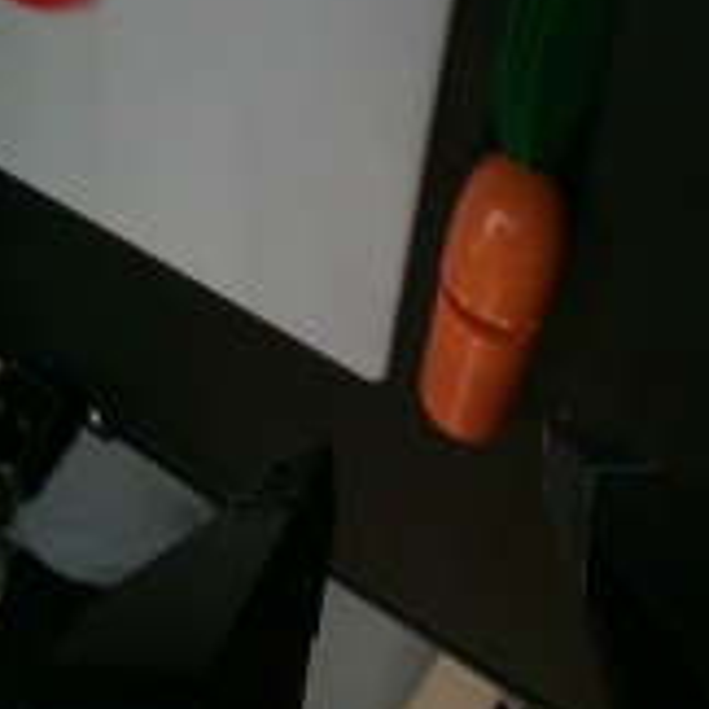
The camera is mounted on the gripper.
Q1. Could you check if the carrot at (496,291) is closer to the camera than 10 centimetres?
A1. no

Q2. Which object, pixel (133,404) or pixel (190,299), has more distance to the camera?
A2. pixel (133,404)

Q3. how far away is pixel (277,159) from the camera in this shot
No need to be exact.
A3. 29 centimetres

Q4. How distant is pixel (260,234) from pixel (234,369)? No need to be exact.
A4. 7 centimetres

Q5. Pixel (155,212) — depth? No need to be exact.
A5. 34 centimetres

